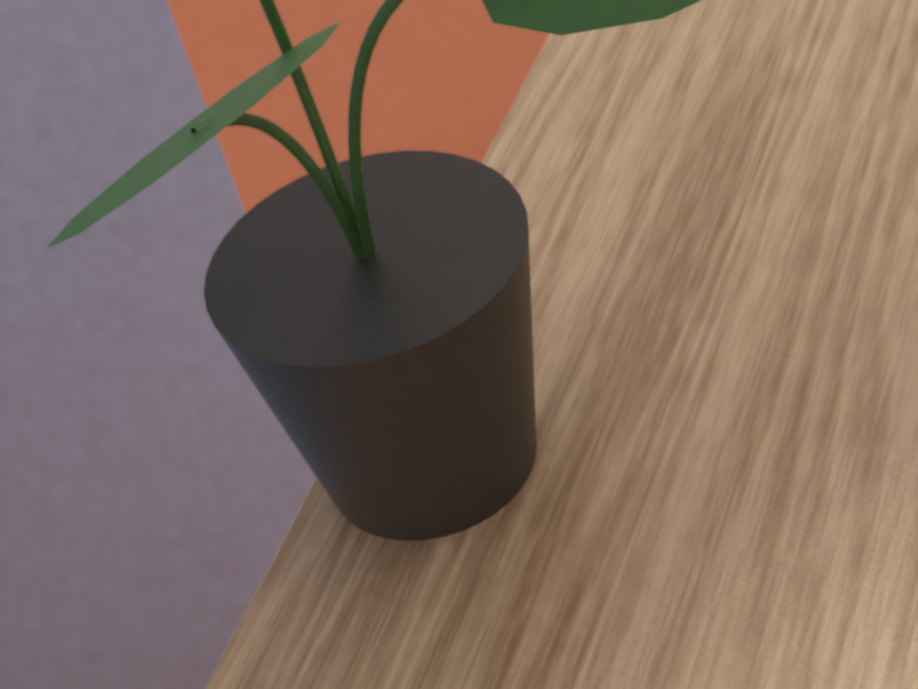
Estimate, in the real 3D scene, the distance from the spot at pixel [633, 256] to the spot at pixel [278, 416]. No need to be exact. 180 mm.
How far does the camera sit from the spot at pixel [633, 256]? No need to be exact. 740 mm.
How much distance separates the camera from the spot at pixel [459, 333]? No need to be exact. 581 mm.
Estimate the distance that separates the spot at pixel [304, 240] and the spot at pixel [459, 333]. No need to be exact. 76 mm.
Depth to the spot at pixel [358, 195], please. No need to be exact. 594 mm.
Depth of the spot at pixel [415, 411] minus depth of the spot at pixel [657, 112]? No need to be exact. -210 mm.
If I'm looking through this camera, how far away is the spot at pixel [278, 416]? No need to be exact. 626 mm.
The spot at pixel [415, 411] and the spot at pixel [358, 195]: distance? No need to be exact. 70 mm.
